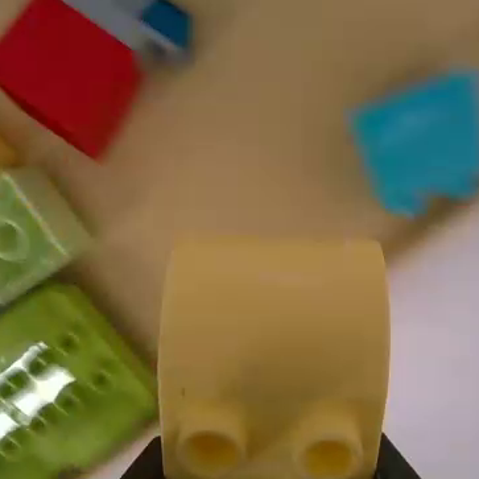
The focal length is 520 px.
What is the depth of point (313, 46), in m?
0.151
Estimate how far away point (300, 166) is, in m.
0.161
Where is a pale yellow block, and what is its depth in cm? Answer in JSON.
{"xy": [275, 384], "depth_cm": 7.6}
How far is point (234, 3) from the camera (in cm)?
15.1
